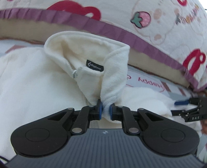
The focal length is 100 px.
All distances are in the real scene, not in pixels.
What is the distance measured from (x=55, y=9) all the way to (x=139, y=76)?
398mm

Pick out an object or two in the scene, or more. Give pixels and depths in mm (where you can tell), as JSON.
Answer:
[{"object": "quilt", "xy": [161, 25], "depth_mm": 285}, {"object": "small black label", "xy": [95, 65]}, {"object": "white jacket", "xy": [38, 84]}]

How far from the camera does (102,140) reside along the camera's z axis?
0.052m

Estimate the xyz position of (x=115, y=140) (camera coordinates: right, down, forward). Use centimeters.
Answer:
(0.7, 3.7, 5.2)

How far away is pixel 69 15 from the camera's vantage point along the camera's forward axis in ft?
0.835

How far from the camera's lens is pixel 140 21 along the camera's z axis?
0.281 meters

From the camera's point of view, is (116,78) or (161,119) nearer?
(161,119)

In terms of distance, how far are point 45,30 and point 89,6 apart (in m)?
0.181

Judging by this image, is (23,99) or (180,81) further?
(180,81)

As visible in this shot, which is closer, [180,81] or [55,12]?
[55,12]

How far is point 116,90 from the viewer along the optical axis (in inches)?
5.08

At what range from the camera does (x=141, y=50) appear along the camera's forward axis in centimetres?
36.0

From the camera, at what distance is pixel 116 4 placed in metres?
0.242

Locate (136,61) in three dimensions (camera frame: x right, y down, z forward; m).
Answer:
(0.140, -0.083, 0.399)

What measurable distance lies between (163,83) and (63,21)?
1.629 ft

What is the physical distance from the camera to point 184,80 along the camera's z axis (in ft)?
1.648

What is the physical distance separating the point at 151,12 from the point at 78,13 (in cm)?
25.5

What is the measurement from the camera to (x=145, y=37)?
32.3cm
